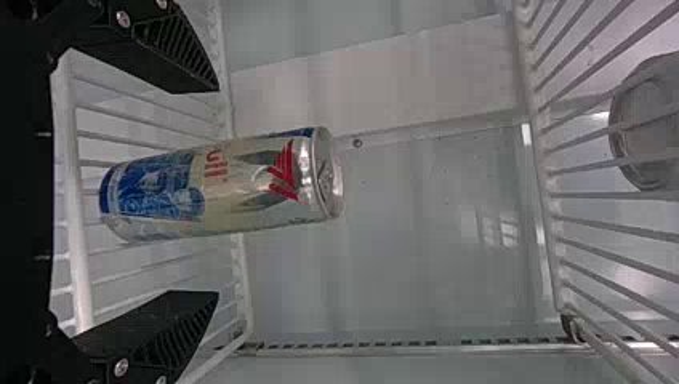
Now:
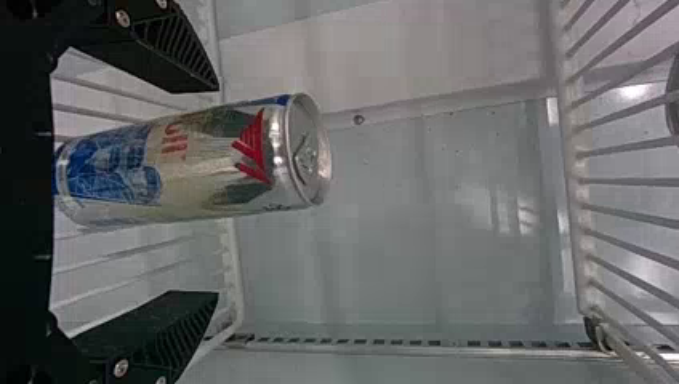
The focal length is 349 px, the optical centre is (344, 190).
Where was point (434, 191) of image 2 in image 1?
[426, 207]
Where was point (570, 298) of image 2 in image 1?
[549, 300]
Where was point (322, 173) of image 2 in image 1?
[335, 192]
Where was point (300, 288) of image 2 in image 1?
[305, 299]
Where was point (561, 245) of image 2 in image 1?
[540, 256]
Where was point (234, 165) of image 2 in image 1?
[268, 186]
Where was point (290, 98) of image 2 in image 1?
[314, 130]
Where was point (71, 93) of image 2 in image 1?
[90, 121]
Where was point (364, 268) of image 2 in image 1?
[364, 278]
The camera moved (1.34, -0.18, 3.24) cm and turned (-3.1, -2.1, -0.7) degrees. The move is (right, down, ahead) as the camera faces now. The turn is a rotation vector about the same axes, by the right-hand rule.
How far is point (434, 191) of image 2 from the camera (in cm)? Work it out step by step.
Same point in image 1: (426, 207)
Lens distortion: small
With the camera's turn undone = (426, 207) rotated by (3.1, 2.1, 0.7) degrees = (439, 189)
Shift in x = 439 - 434 = 5 px, too small to triangulate
Depth ≈ 29.3 cm
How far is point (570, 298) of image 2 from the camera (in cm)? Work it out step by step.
Same point in image 1: (549, 300)
Lens distortion: small
With the camera's turn undone = (549, 300) rotated by (3.1, 2.1, 0.7) degrees = (562, 284)
Shift in y = 284 - 298 = -14 px
Pixels from centre = 284 - 190 = 94 px
Depth = (focal length * move down - pixels from centre * move ahead) / shift = (349 * (-0.18) - 94 * 3.24) / (-14) = (-62.82 - 304.56) / (-14) = -367.38 / (-14) = 26.2 cm
